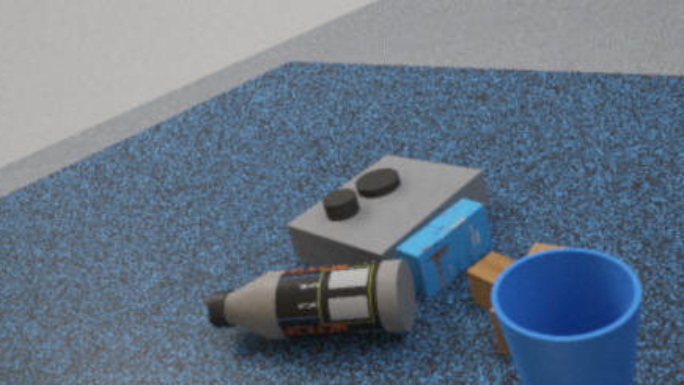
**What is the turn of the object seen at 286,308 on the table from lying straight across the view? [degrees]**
14

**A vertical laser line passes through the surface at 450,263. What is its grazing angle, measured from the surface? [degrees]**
0

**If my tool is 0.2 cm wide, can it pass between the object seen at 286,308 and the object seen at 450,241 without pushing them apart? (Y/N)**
Y

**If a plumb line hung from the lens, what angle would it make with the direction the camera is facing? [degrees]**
64

